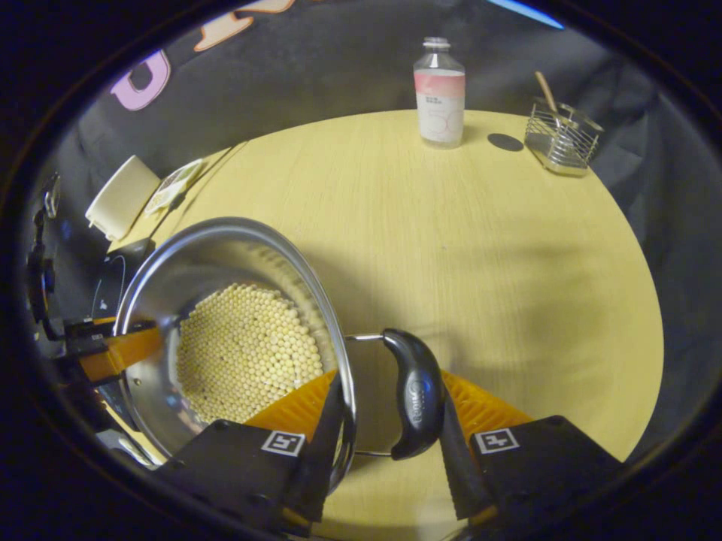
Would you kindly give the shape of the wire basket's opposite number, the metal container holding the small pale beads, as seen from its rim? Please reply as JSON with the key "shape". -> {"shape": "round"}
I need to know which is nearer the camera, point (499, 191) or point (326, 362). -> Depth-wise, of point (499, 191) and point (326, 362), the nearer is point (326, 362).
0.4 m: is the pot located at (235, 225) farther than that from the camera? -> No
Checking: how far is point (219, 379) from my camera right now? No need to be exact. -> The depth at point (219, 379) is 0.19 m.
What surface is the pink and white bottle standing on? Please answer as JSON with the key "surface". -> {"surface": "light wood-coloured tabletop"}
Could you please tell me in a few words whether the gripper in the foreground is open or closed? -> Open, around the black handle
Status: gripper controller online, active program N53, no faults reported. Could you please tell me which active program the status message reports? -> The active program is N53.
